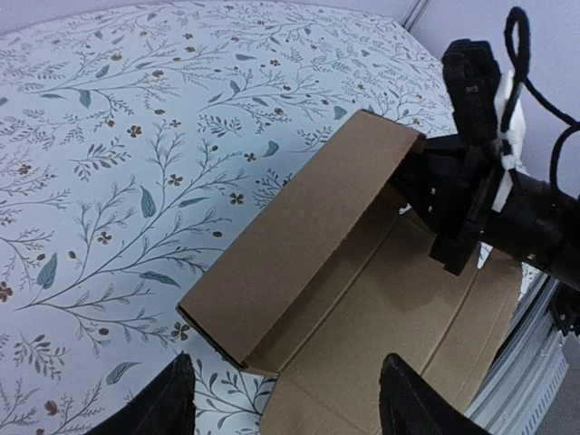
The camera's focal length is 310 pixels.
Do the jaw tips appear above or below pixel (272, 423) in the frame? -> In the frame, the jaw tips are above pixel (272, 423).
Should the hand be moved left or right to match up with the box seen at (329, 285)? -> Confirmed: right.
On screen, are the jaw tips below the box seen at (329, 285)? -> Yes.
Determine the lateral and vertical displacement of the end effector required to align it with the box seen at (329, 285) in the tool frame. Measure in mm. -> It's 31 mm to the right and 58 mm down in the gripper's frame.
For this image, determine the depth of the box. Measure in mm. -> That's 227 mm.
